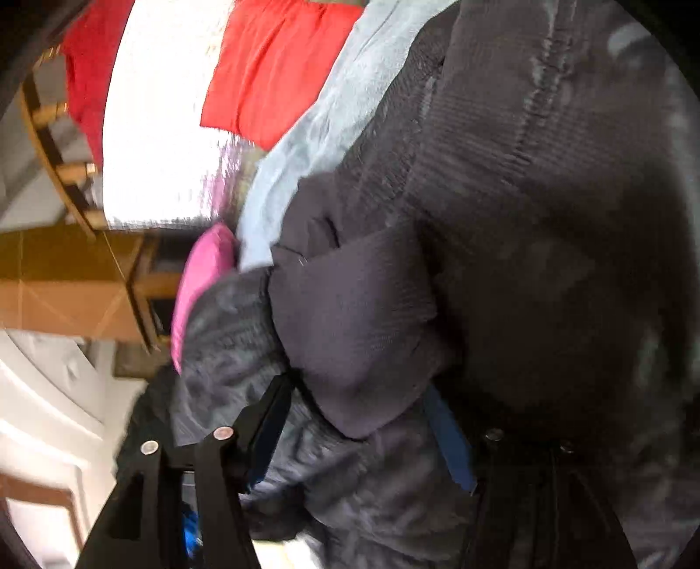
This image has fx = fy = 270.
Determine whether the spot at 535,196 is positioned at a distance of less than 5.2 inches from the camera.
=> yes
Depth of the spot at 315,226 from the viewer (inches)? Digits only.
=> 9.2
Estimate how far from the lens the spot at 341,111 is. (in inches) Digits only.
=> 8.8
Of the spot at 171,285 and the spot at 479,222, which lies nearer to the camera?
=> spot at 479,222
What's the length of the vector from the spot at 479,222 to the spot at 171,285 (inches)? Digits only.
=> 35.8
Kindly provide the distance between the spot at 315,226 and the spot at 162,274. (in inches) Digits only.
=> 30.5
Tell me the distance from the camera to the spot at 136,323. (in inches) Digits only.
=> 29.2
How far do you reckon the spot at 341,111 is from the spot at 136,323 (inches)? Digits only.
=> 38.3
